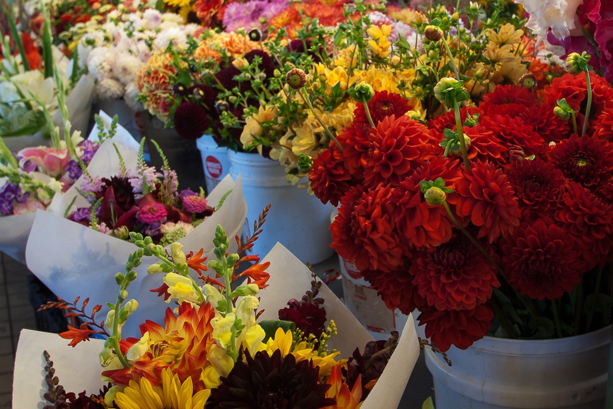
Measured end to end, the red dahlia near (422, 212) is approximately 0.4 ft.
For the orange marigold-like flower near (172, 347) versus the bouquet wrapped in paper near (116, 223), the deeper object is the bouquet wrapped in paper.
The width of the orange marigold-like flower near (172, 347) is 0.3 ft.
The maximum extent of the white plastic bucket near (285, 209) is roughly 1.1 ft.
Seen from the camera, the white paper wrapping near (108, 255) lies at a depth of 5.0 ft.
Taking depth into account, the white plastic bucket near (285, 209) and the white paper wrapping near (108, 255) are 2.2 ft apart.
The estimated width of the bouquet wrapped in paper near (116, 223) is 1.4 ft.
